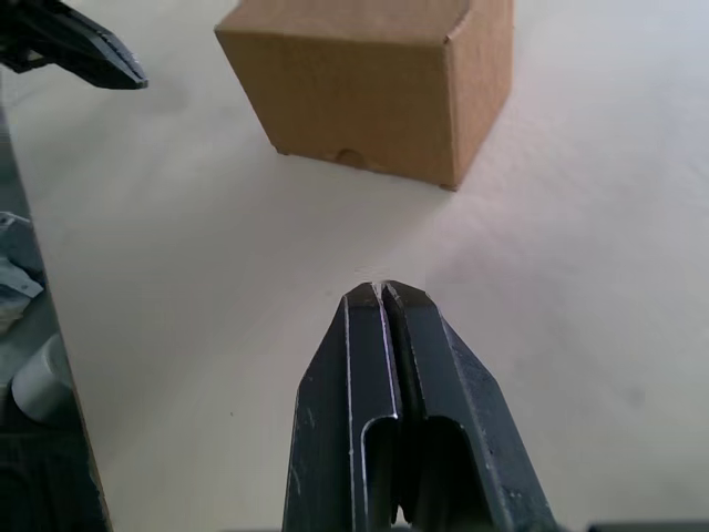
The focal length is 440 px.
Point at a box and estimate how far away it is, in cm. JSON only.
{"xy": [380, 85], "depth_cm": 15.3}
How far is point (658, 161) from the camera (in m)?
0.153
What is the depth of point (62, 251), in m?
0.241
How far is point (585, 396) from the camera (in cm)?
12.2
